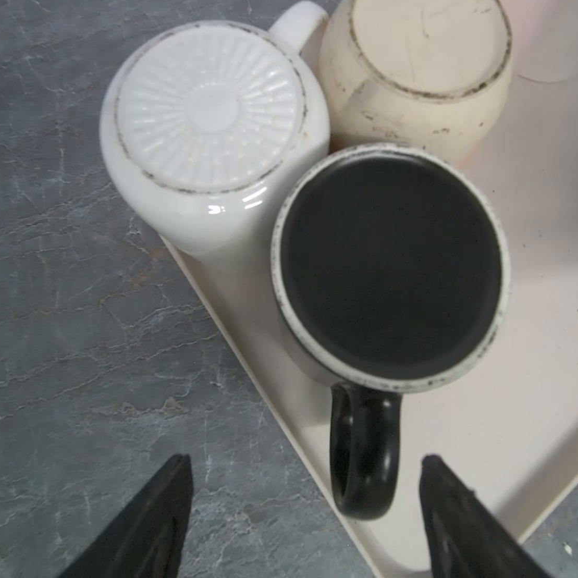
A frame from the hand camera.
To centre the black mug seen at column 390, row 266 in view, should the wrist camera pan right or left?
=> Right.
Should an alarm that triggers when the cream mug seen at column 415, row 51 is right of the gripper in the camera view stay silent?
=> No.
